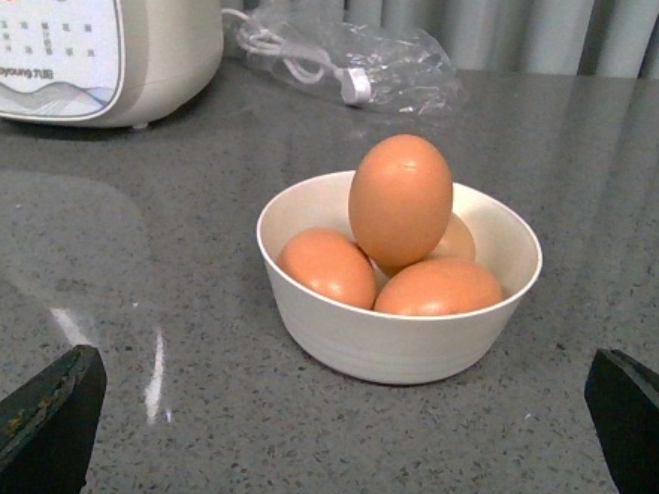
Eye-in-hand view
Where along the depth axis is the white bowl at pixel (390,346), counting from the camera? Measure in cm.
About 21.9cm.
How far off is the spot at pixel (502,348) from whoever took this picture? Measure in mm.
About 266mm.
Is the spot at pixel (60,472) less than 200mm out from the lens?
Yes.
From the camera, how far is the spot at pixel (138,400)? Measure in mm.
About 227mm.
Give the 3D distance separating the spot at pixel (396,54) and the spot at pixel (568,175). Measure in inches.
About 7.1in.
